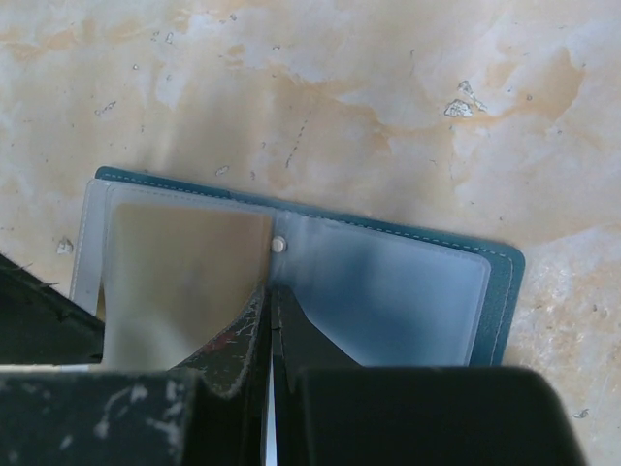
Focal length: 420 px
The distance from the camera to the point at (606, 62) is 12.7 cm.
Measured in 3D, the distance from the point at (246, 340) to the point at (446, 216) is 8.0 cm.
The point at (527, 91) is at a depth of 13.2 cm.
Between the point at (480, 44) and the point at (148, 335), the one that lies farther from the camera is the point at (148, 335).
